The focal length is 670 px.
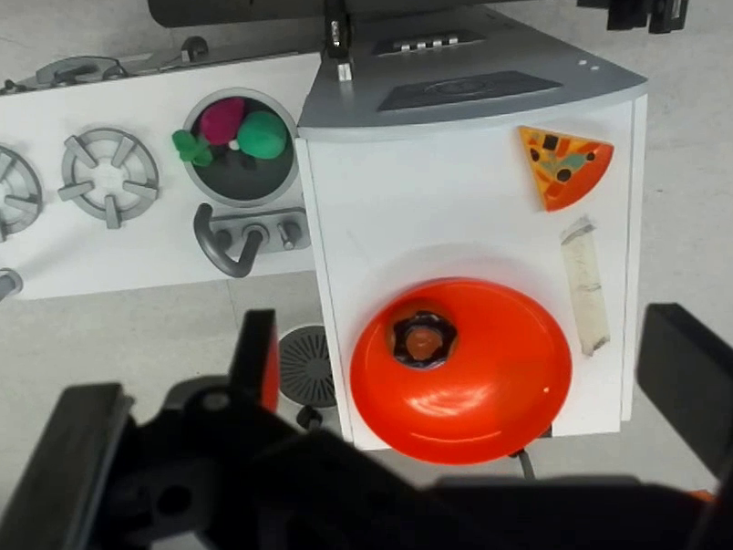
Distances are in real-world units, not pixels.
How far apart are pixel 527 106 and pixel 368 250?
16.4 cm

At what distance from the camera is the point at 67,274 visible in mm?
972

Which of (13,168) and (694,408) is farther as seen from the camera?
(13,168)

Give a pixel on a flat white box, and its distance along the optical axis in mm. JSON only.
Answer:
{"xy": [433, 215], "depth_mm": 528}

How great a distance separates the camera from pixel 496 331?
563 millimetres

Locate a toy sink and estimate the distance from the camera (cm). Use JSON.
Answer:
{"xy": [252, 178], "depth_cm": 93.2}

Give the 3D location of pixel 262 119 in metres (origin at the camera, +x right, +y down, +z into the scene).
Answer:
(-0.140, -0.210, 0.889)

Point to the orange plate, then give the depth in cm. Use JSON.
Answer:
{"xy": [497, 397], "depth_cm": 59.7}

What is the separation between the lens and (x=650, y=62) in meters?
1.260

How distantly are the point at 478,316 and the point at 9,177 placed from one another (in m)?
0.692

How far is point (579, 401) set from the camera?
0.597 meters

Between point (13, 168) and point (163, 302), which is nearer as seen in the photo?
point (13, 168)

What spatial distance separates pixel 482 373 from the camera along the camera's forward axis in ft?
1.926

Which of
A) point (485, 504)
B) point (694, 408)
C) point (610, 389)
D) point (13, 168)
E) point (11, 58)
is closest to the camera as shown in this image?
point (485, 504)

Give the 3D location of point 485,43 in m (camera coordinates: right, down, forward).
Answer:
(0.129, -0.253, 0.730)

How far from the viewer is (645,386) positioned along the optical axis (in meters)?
0.164

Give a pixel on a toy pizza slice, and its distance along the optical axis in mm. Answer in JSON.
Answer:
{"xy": [568, 168], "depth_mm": 495}

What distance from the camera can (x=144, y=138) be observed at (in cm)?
88.2

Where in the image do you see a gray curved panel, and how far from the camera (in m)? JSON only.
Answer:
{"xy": [479, 110], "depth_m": 0.482}

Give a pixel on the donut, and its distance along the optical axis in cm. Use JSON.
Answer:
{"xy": [424, 339], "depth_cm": 55.1}

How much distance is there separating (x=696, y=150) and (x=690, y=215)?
13.9cm

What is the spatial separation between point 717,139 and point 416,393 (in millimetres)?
1040

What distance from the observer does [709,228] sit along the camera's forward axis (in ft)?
4.651
